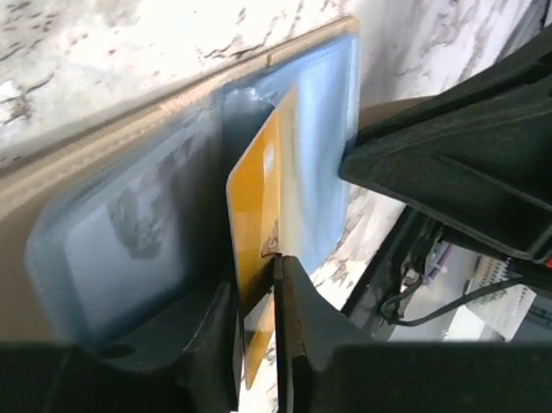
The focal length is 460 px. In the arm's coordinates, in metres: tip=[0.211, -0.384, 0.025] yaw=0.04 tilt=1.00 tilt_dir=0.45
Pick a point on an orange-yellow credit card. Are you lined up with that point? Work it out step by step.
Orange-yellow credit card: at (259, 203)
Spot straight below the gripper: (232, 253)
Gap right in the image: about -0.009 m (as if seen from straight overhead; perspective puts the point's pixel right of the landing spot)
Gap up in the image: about 0.030 m
Image right, in the arm's axes = (cos(yaw), sin(yaw)) = (cos(0.04), sin(0.04)) = (0.999, 0.040)
Image up, in the arm's axes = (-sin(yaw), cos(yaw)) = (-0.040, 0.999)
Move = gap right * image right + gap up * image up = -0.009 * (0.999, 0.040) + 0.030 * (-0.040, 0.999) = (-0.010, 0.030) m
Goal = tip + move = (0.211, -0.384) + (-0.010, 0.030) = (0.201, -0.354) m
Distance to move = sqrt((-0.010)^2 + 0.030^2) = 0.032 m
Lined up (within 0.02 m)? 0.032 >= 0.02, so no
